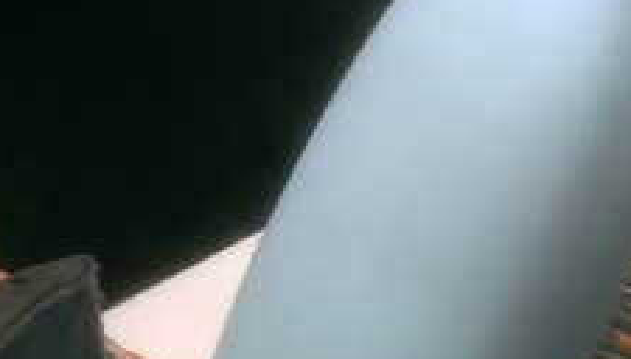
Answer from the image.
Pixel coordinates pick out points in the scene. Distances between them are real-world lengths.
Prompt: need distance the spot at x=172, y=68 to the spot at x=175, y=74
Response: 1.3 cm

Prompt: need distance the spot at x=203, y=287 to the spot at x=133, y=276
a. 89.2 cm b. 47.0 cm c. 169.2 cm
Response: a. 89.2 cm

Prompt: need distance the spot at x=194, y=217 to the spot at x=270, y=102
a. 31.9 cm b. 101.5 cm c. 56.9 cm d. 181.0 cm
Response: a. 31.9 cm

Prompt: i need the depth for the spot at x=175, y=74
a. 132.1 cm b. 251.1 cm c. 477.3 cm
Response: a. 132.1 cm

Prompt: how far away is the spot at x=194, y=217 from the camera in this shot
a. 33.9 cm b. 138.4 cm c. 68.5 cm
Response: b. 138.4 cm

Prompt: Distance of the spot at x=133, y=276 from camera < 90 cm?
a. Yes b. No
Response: b. No

